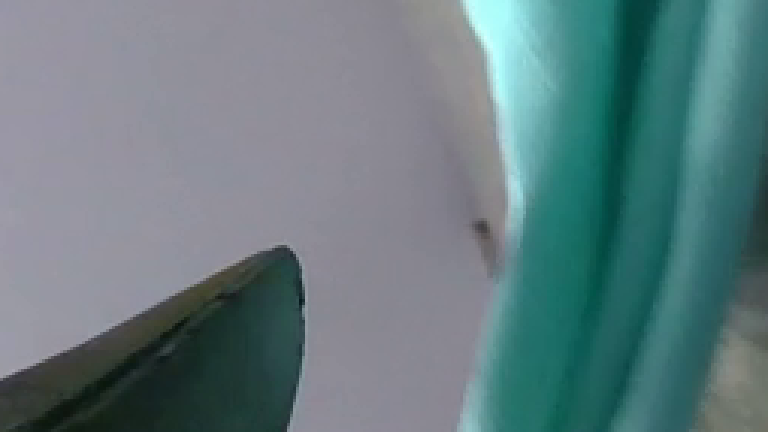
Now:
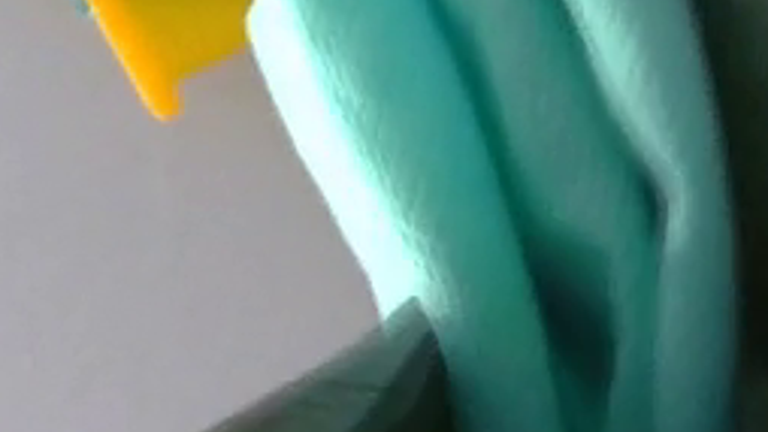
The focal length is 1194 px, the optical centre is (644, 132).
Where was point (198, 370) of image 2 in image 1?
[238, 136]
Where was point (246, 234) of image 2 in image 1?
[293, 11]
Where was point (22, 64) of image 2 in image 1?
out of view
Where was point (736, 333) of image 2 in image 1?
on the gripper
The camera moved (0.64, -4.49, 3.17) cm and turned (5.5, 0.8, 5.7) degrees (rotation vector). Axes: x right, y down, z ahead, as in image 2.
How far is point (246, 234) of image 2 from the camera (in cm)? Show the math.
In image 1: (293, 11)
Lens distortion: small
With the camera's turn undone = (293, 11) rotated by (-5.5, -0.8, -5.7) degrees = (272, 162)
Shift in y = 162 − 234 = -72 px
Pixels from centre = 162 − 132 = 30 px
Depth = (focal length × move down − pixels from centre × move ahead) / shift = (1194 × (-4.49) − 30 × 3.17) / (-72) = (-5361.06 − 95.1) / (-72) = -5456.16 / (-72) = 75.8 cm
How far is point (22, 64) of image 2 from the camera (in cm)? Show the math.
In image 1: out of view, so can't triangulate
Depth ≈ 68.1 cm
